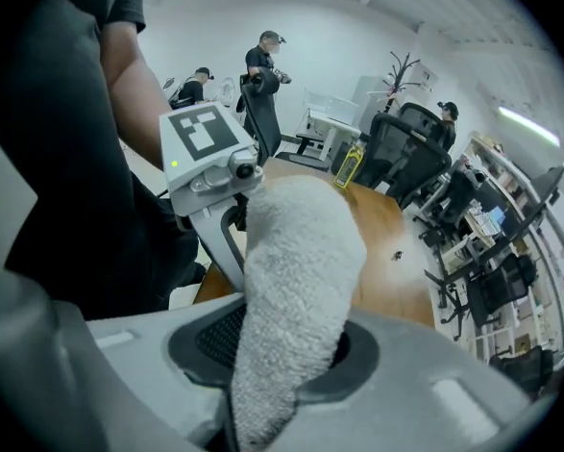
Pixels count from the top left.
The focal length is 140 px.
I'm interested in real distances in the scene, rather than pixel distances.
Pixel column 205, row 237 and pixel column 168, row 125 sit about eleven centimetres from each other.
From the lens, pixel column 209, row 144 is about eleven centimetres away.
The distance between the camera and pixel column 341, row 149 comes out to one hundred eighty-seven centimetres.
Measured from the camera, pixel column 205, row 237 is twelve centimetres away.
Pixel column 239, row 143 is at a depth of thirteen centimetres.
